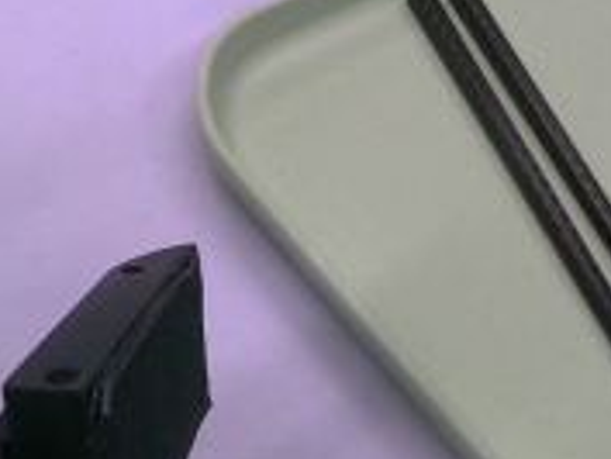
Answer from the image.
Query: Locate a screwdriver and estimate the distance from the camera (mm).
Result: no screwdriver in view
Query: Depth estimate for the chopsticks at pixel (533, 167), please. Report lengths in mm. Leave out the unit.
Result: 186
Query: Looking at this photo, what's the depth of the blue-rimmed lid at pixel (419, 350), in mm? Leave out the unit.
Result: not in the image
Query: What's the distance to point (377, 132) from the camera position, in mm? Leave out the unit.
Result: 188
